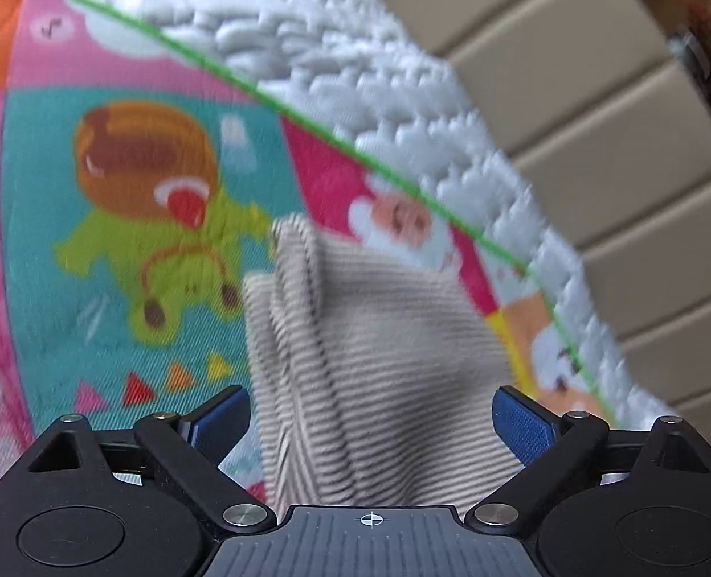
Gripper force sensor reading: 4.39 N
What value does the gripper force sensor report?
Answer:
4.39 N
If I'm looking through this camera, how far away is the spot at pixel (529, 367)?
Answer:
Roughly 386mm.
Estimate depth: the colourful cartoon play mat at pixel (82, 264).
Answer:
It's 161mm away.
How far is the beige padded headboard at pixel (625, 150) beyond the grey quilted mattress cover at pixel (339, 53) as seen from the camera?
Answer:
By about 111mm.
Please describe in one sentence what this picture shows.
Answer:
A two-fingered gripper is positioned over a crumpled, striped greyish cloth item lying on a colourful cartoon-printed fabric, with white quilted material and a beige panelled surface beyond it.
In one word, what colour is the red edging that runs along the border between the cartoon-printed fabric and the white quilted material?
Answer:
Green
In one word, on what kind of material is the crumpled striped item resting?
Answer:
Fabric
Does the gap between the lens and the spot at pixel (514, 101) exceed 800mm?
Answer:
No
